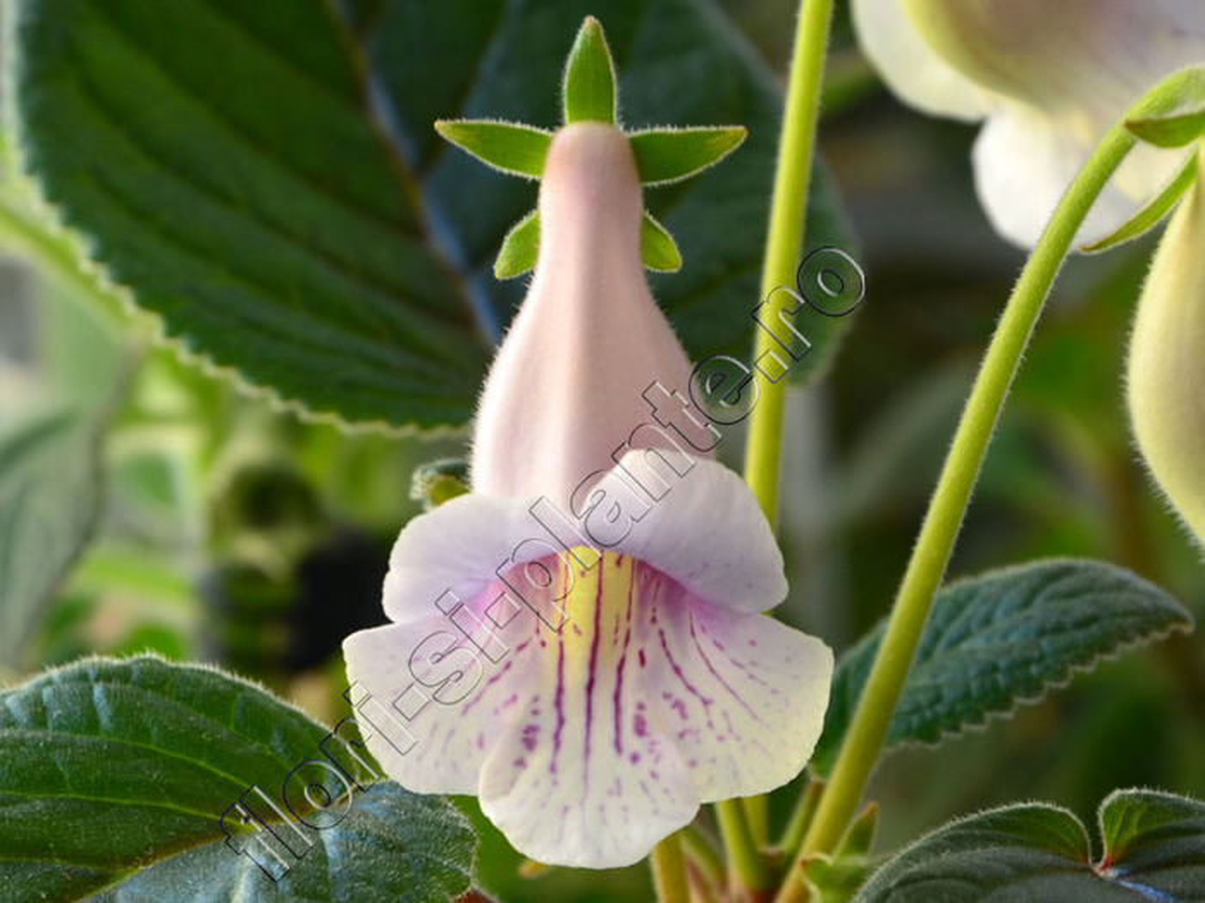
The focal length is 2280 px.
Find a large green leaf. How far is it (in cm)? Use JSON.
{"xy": [1002, 645], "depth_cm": 16.3}
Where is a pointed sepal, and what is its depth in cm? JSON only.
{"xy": [500, 143], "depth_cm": 14.3}
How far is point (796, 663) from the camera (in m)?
0.133
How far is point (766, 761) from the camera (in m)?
0.134
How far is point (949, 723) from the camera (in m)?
0.162
